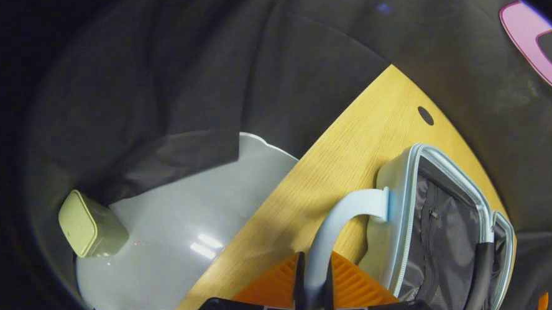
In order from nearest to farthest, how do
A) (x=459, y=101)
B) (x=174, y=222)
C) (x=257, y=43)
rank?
(x=459, y=101)
(x=257, y=43)
(x=174, y=222)

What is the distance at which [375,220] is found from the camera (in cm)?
14.1

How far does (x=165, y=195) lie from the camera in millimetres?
724

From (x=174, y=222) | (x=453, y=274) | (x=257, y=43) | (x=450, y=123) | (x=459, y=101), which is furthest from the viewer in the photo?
(x=174, y=222)

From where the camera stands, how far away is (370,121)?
0.805 feet

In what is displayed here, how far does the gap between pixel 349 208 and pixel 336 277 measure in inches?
2.17

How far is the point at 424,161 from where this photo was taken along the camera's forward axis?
162 millimetres

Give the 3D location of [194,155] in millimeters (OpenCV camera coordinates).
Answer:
(-318, -7, 731)

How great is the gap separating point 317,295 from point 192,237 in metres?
0.745

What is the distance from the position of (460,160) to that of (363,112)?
0.319m

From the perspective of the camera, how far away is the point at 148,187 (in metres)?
0.684

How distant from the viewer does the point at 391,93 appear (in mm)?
318

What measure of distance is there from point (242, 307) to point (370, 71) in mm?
595

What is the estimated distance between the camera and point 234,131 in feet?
2.531

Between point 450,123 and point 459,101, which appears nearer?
point 459,101

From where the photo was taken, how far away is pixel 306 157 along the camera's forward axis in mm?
183

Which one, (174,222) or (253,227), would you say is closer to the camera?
(253,227)

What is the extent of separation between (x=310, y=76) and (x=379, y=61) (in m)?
0.220

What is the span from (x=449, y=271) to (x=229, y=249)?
239 mm

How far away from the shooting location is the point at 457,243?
0.465 ft

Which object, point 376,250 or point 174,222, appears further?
point 174,222

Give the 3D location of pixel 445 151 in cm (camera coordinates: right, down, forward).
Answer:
(34.3, -2.0, 30.1)

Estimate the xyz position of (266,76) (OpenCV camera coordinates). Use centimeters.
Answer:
(-4.2, -30.4, 63.1)
